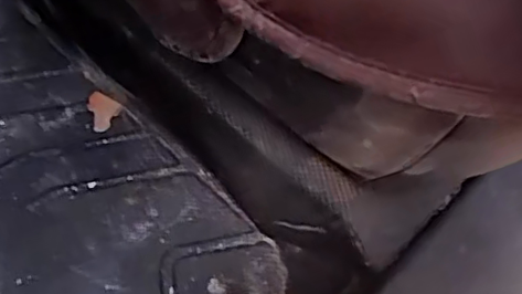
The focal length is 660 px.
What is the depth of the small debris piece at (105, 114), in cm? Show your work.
Endpoints: (117, 101), (94, 131)
Actual size ≈ 3.8 cm
Size in pixels = √((117 - 94)² + (131 - 101)²) = 38 px
Depth = focal length × actual size / size in pixels = 660 × 3.8 / 38 = 66.0 cm
